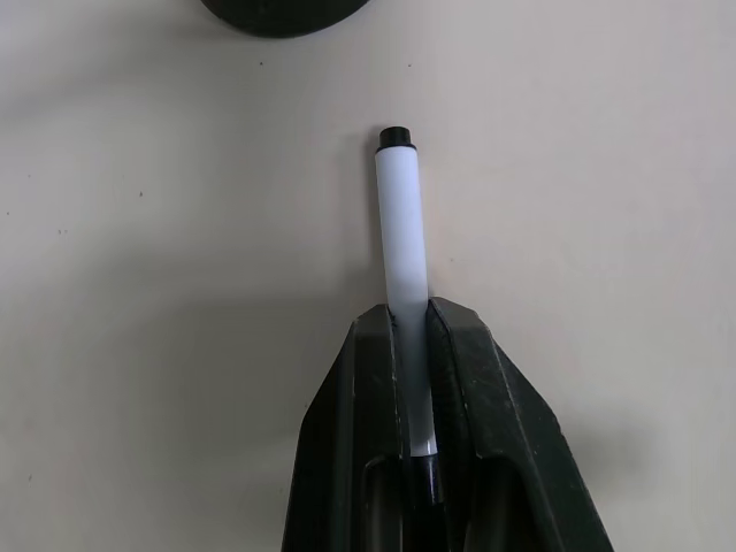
From where this photo was taken, how far away is the white-capped marker at (401, 229)? -> The depth is 97 mm.
So how much further back is point (508, 183) than point (345, 347), then? -> Close to 23 mm.
Tell me how far into the scene point (419, 288) sits, measured from the camera. -> 96 mm.
The white-capped marker at (401, 229) from point (207, 185), distance? -> That's roughly 49 mm.
Less than 300 mm between the lens and point (461, 52)? Write 1 for yes and 0 for no. -> 1
